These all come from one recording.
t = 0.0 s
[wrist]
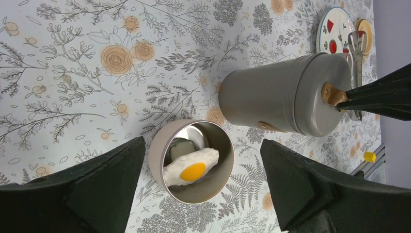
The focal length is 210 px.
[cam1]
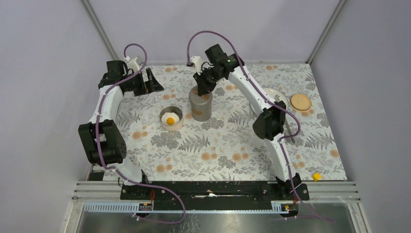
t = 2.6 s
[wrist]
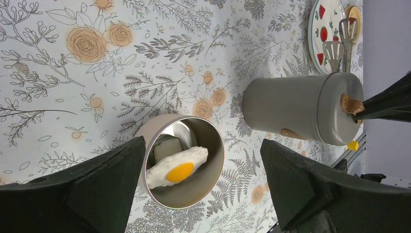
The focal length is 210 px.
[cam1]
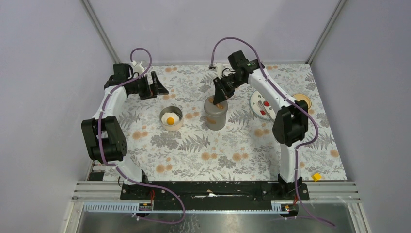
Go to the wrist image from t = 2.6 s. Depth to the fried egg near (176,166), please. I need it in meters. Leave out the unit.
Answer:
0.258
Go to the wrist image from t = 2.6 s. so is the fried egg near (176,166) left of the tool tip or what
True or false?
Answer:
true
